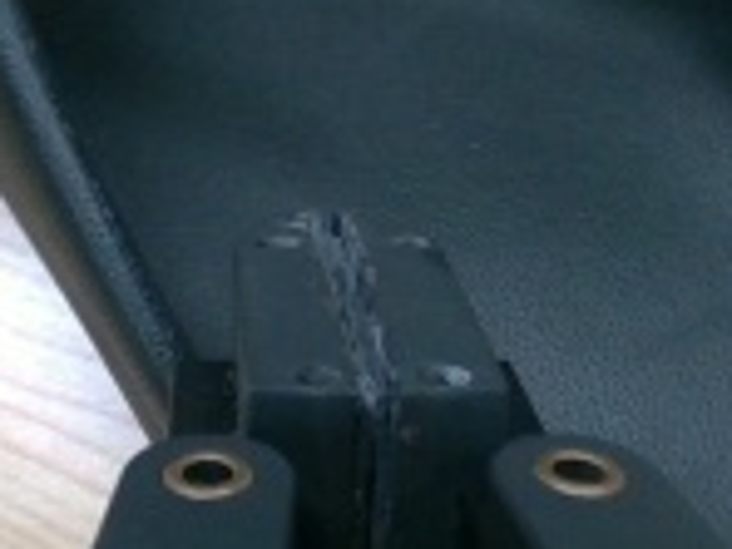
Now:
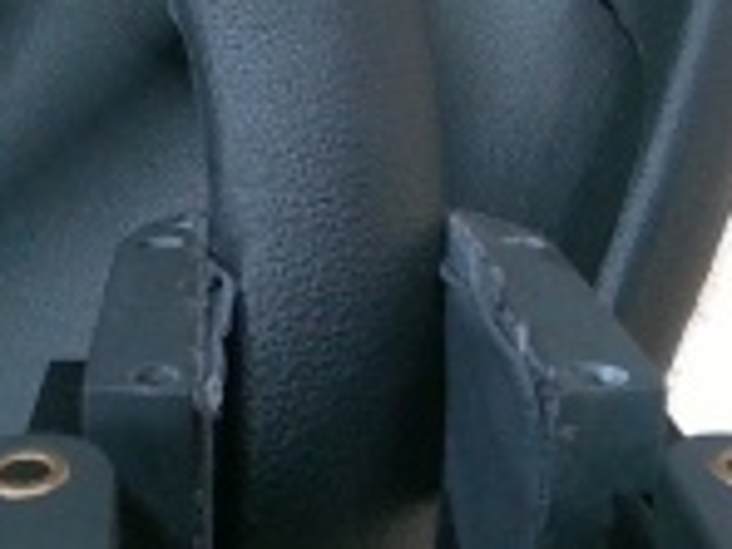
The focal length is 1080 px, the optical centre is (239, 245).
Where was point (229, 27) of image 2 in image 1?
out of view
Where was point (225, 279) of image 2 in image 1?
moved
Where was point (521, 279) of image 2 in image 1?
on the gripper
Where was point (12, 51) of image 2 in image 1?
out of view
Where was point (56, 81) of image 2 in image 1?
out of view
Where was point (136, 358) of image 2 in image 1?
on the gripper
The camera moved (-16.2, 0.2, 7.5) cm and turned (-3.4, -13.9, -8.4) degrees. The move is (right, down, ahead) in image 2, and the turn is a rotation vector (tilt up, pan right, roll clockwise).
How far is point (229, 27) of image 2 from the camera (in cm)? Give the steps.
Same point in image 1: out of view, so can't triangulate
Depth by eye ≈ 9.0 cm
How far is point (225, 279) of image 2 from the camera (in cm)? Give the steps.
Same point in image 1: it moved, so can't triangulate
Depth by eye ≈ 8.6 cm
